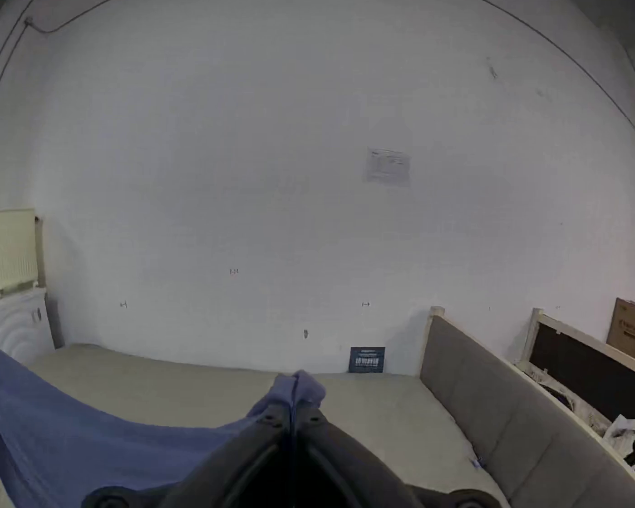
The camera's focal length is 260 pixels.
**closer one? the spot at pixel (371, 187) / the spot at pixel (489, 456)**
I'd say the spot at pixel (489, 456).

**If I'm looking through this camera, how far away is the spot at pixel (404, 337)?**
I'd say 46.6 inches.

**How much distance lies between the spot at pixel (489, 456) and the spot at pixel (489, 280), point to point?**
About 36.9 inches, straight-line.

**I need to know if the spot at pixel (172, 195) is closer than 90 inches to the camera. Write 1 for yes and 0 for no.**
1

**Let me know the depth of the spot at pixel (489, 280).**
Roughly 47.2 inches.

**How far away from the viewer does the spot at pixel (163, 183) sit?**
Maybe 42.4 inches.

